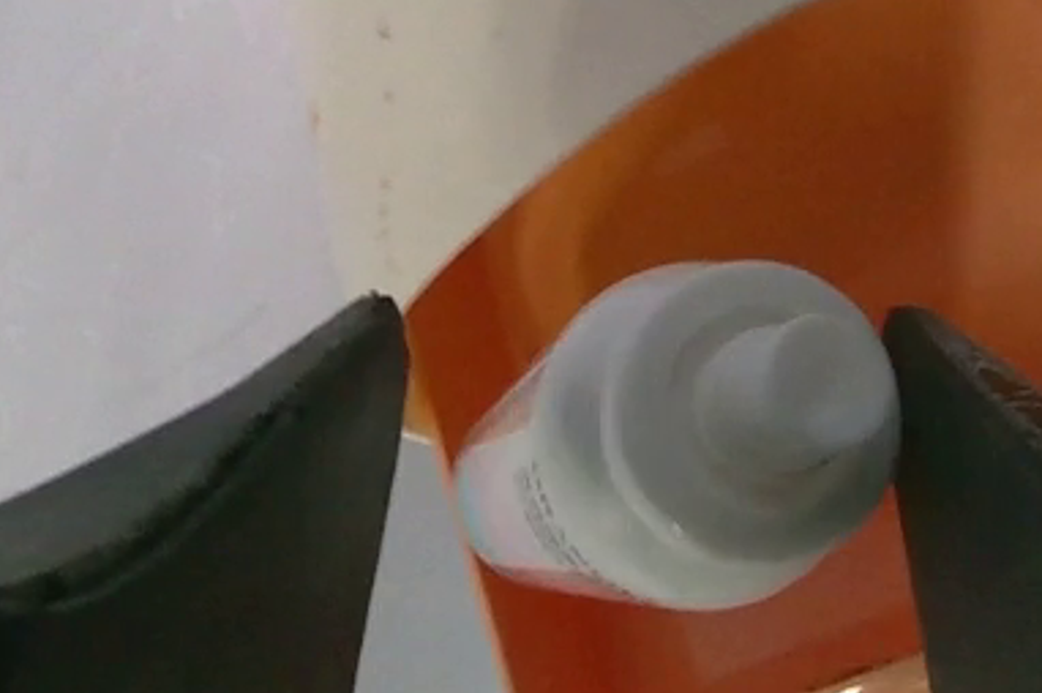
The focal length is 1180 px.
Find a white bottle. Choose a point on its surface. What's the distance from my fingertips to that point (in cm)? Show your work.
Where the fingertips would meet: pixel (632, 325), depth ~ 14.9 cm
White bottle: pixel (680, 456), depth ~ 12.4 cm
Forward = object depth - fingertip depth = 12.4 - 14.9 = -2.5 cm
Right of the fingertips ~ 0.5 cm
Down from the fingertips ~ 1.1 cm
Distance = sqrt(forward**2 + right**2 + down**2) = sqrt((-2.5)**2 + 0.5**2 + 1.1**2) = 2.8 cm
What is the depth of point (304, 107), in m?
0.359
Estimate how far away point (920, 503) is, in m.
0.134
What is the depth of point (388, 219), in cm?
20.7
